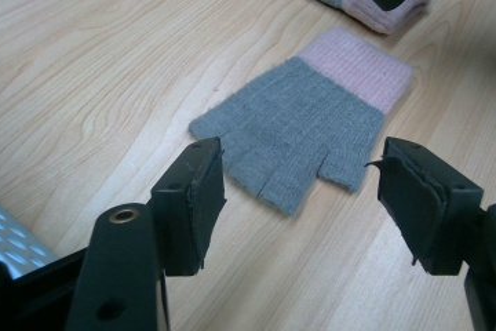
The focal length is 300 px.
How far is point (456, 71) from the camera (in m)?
0.263
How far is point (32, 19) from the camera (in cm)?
23.3
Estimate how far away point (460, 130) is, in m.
0.234
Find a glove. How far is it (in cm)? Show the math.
Position in the image: (295, 126)
Endpoints: (278, 66), (358, 185)
Size in pixels = √((358 - 278)² + (185 - 66)²) = 143 px
Physical size ≈ 10.6 cm
Distance from the camera = focal length · physical size / size in pixels = 300 · 10.6 / 143 = 22.2 cm
